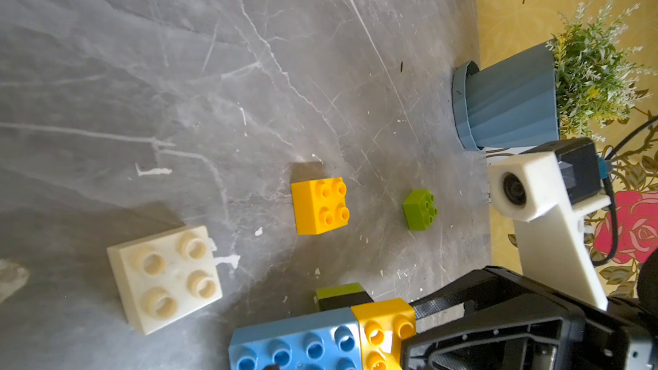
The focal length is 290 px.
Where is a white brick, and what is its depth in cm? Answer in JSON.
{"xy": [164, 280], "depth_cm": 11.2}
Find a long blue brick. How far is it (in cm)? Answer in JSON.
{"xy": [299, 356], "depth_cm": 13.5}
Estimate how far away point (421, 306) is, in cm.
20.1
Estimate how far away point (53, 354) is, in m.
0.101
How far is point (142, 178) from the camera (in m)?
0.124
